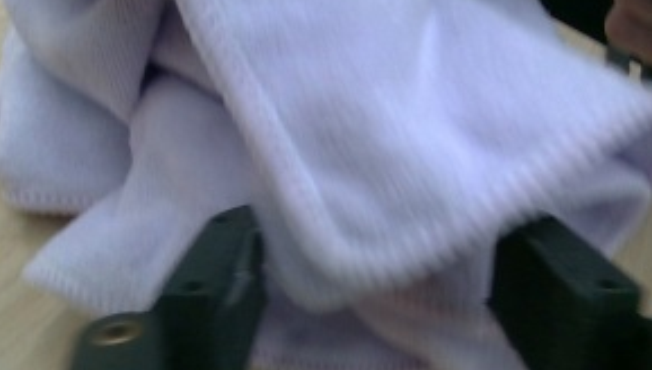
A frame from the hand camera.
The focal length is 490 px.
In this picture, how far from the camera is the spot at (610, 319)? 2.6 in.
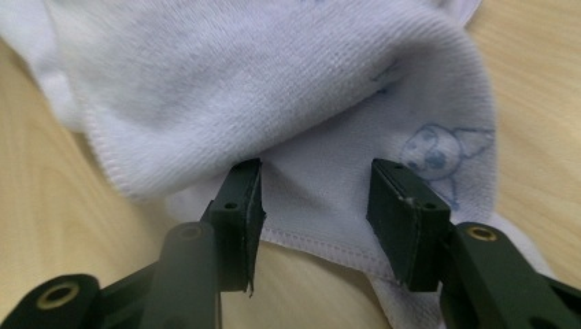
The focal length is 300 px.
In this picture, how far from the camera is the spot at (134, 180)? 3.5 in.
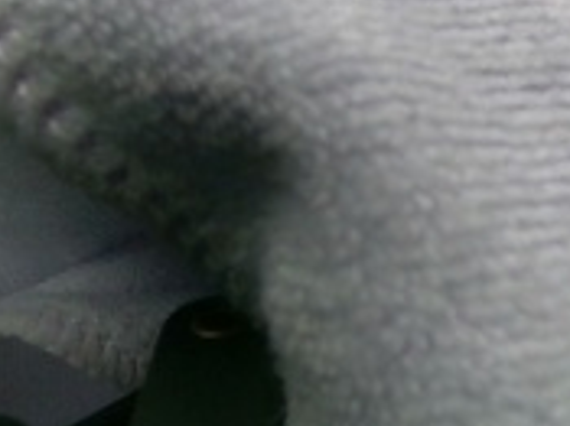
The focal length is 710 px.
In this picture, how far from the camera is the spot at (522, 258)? 2.3 in.
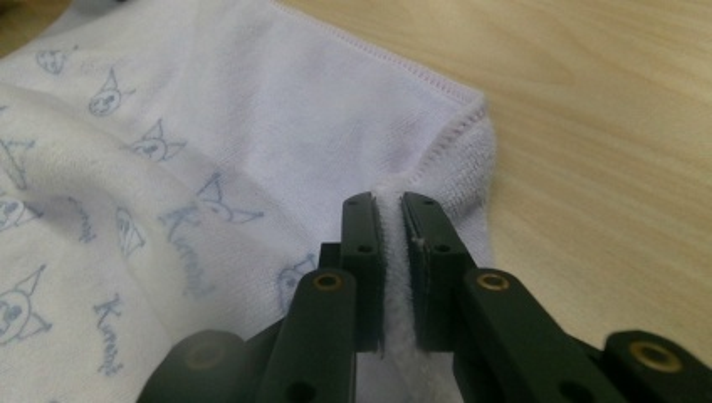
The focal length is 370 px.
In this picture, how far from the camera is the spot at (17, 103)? 6.9 in.
